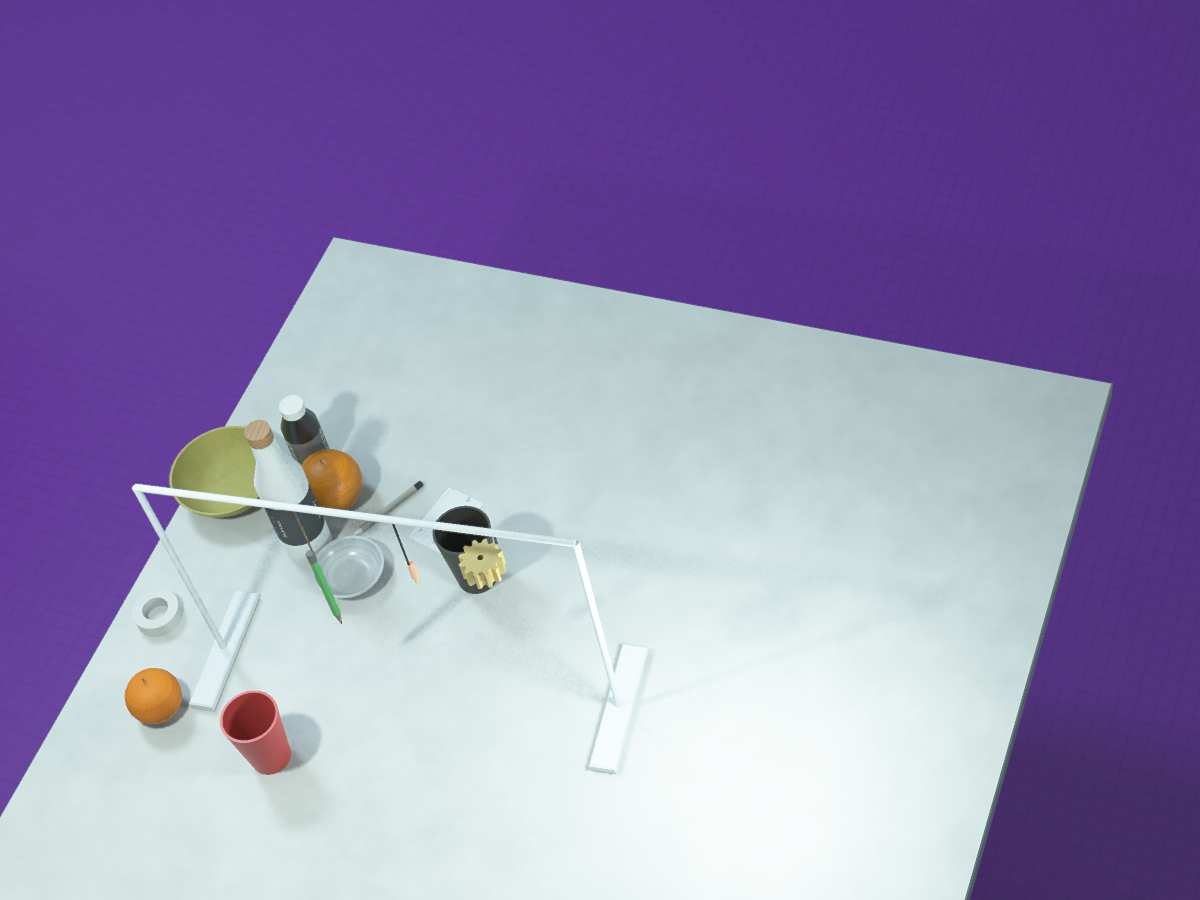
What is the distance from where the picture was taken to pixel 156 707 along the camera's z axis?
2.348 m

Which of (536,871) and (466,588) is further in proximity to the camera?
(466,588)

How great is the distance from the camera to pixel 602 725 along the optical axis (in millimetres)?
2290

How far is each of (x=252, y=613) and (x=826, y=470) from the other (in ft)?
2.337

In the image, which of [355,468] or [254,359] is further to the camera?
[254,359]

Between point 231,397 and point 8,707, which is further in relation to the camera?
point 231,397

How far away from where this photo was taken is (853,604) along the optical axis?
7.719ft

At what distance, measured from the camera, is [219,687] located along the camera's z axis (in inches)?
94.30

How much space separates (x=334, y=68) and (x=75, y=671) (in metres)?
1.439

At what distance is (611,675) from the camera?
2.245m

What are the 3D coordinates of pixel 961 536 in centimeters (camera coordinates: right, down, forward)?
(42.2, 10.1, 238.7)

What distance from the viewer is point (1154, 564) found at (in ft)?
10.524

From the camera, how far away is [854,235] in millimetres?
3711

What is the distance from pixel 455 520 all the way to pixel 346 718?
0.261 m

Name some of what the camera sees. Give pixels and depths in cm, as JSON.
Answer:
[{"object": "cup", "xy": [256, 731], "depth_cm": 233.3}, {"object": "bottle", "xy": [285, 487], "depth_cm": 238.4}]

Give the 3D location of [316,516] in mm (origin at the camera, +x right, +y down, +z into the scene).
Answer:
(-340, 80, 2453)

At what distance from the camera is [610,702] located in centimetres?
230.6

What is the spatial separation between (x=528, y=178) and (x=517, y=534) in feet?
6.410
